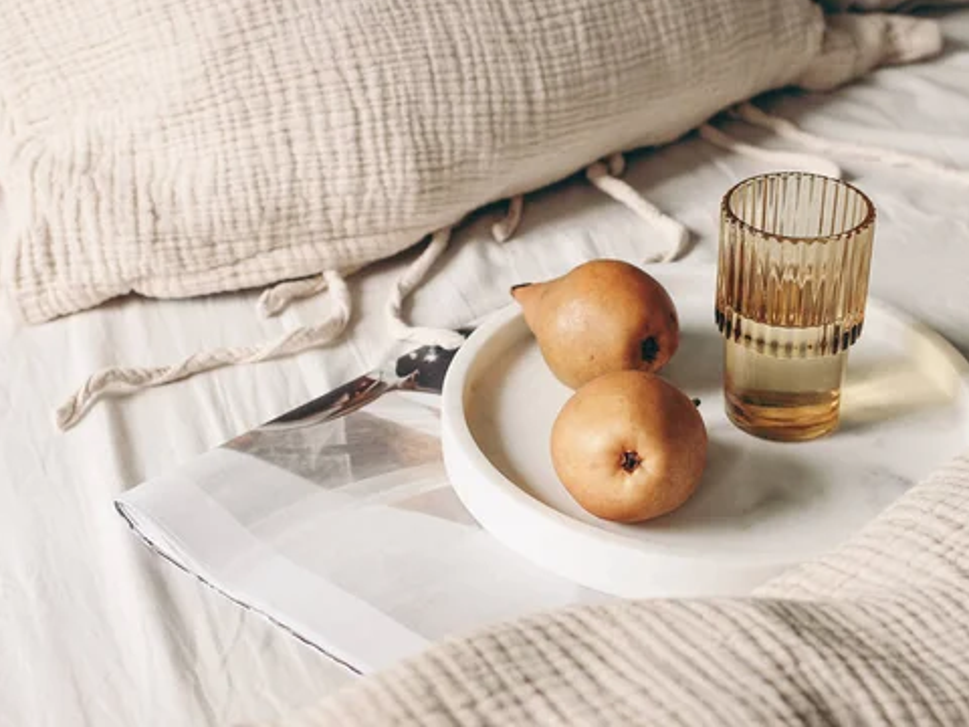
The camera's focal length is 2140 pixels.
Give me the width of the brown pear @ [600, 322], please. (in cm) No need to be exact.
8 cm
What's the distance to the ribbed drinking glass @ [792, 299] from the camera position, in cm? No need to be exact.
106 cm
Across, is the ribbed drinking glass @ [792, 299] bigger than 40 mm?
Yep
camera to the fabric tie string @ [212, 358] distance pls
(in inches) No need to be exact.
47 in
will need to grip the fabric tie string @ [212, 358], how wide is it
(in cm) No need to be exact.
1 cm
